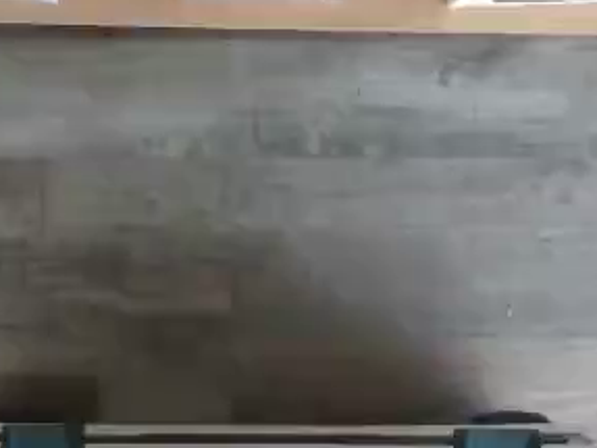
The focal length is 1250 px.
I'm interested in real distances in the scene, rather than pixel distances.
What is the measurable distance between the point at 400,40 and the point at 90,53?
0.800 feet

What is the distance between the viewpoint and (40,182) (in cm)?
97.6

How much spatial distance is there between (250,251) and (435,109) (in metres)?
0.18

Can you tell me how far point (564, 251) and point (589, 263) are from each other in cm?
2.1

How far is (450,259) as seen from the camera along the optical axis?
100.1cm

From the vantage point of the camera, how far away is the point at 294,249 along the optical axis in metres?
0.99

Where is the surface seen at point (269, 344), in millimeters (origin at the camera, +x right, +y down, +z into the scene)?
(-23, 96, 997)

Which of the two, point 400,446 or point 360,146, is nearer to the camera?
point 400,446

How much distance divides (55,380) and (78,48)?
263 mm

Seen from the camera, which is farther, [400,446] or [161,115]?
[161,115]

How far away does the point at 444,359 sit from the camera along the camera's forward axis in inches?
39.59

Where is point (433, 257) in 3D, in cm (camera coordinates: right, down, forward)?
(10.6, 2.6, 100.0)

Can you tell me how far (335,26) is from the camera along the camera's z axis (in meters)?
0.92

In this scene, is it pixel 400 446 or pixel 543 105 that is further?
pixel 543 105

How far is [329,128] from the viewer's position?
0.99 meters

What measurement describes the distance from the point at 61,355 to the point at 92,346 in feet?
0.09

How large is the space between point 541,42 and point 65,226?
0.40 m

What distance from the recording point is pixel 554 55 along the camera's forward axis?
998 millimetres

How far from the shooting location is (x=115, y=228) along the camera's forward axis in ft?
3.22

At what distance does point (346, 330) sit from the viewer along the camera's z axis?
1000 millimetres

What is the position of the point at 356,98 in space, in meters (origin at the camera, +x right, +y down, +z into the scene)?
(0.046, -0.098, 0.989)
